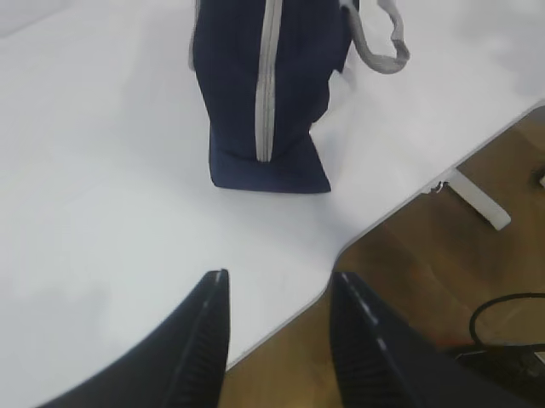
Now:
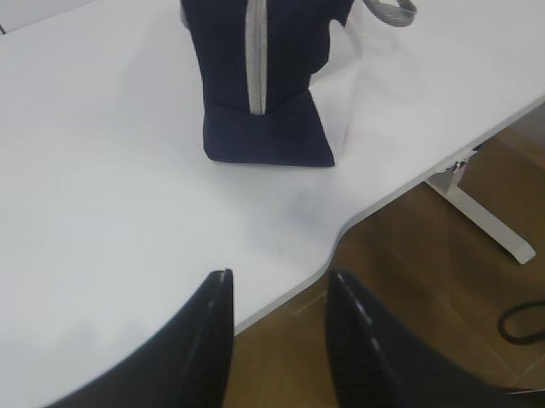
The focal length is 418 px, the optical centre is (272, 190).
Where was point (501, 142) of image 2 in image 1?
hidden
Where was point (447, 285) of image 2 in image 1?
[428, 251]
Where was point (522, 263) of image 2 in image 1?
[498, 229]
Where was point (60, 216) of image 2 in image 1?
[85, 245]
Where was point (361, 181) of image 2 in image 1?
[355, 206]
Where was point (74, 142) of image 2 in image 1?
[87, 168]
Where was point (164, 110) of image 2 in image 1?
[169, 132]
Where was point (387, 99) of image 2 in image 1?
[378, 120]
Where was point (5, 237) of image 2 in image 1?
[37, 267]
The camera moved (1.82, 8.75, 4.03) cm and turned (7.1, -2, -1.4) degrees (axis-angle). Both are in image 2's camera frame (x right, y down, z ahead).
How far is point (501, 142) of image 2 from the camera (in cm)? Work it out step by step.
In image 1: hidden, so can't triangulate
Depth ≈ 150.2 cm
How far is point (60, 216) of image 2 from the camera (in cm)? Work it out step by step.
In image 1: (85, 245)
Lens distortion: small
With the camera's turn undone = (85, 245) rotated by (-7.1, 2, 1.4) degrees = (96, 293)
Parallax in y = 293 - 216 = 77 px
Pixels from centre = 293 - 190 = 103 px
Depth = (focal length × move down - pixels from centre × move ahead) / parallax = (418 × 8.75 - 103 × 4.03) / 77 = (3657.5 - 415.09) / 77 = 3242.41 / 77 = 42.1 cm
